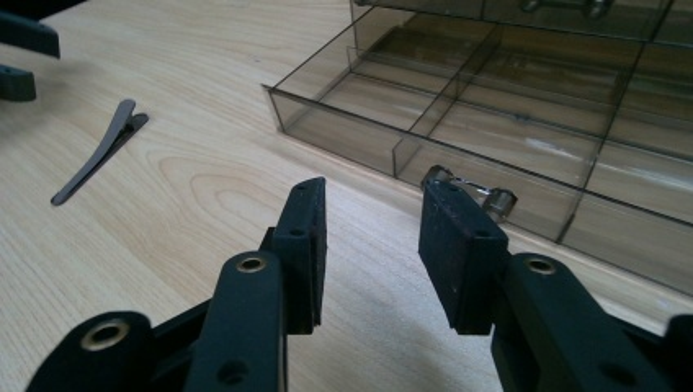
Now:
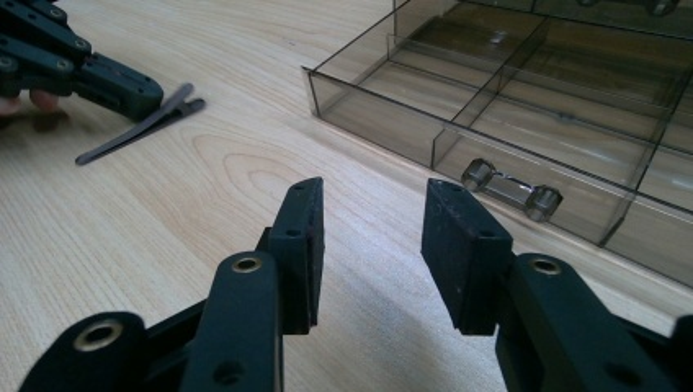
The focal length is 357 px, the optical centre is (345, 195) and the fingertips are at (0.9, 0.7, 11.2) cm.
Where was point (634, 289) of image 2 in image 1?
[591, 283]
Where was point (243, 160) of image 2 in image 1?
[210, 180]
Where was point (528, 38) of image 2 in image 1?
[482, 44]
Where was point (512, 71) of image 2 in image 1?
[468, 76]
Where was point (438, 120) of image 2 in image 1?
[397, 130]
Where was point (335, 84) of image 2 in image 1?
[296, 100]
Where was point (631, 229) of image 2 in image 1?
[584, 223]
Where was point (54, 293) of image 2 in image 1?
[17, 331]
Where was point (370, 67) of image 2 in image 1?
[333, 80]
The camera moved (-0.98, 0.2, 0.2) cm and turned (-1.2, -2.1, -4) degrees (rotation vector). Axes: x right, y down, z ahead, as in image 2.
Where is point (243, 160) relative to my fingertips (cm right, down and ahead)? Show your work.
Match in image 1: (210, 180)
Lens distortion: small
With the camera's turn undone = (210, 180) rotated by (1.2, 2.1, 4) degrees = (226, 164)
Disparity in x = 226 - 243 = -17 px
Pixels from centre = 226 - 345 = -119 px
Depth = (focal length × move right - pixels from centre × move ahead) / disparity = (357 × (-0.98) - (-119) × 0.2) / (-17) = (-349.86 - (-23.8)) / (-17) = -326.06 / (-17) = 19.2 cm
Right of the camera = (x - centre x) × depth / focal length = (243 - 345) × 19.2 / 357 = -5.5 cm
Down from the camera = (y - centre y) × depth / focal length = (160 - 195) × 19.2 / 357 = -1.9 cm
Offset = (right, down, depth) - fingertips = (-5.5, -1.9, 19.2) - (0.9, 0.7, 11.2) = (-6.4, -2.6, 8.0) cm
Between the fingers? no
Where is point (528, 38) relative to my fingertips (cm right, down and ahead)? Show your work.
Match in image 1: (482, 44)
Lens distortion: small
With the camera's turn undone = (482, 44) rotated by (1.2, 2.1, 4) degrees = (509, 43)
Disparity in x = 509 - 528 = -19 px
Pixels from centre = 509 - 345 = 164 px
Depth = (focal length × move right - pixels from centre × move ahead) / disparity = (357 × (-0.98) - 164 × 0.2) / (-19) = (-349.86 - 32.8) / (-19) = -382.66 / (-19) = 20.1 cm
Right of the camera ≈ 10.4 cm
Down from the camera ≈ -9.0 cm
Offset = (right, down, depth) - fingertips = (10.4, -9.0, 20.1) - (0.9, 0.7, 11.2) = (9.5, -9.7, 8.9) cm
Between the fingers? no
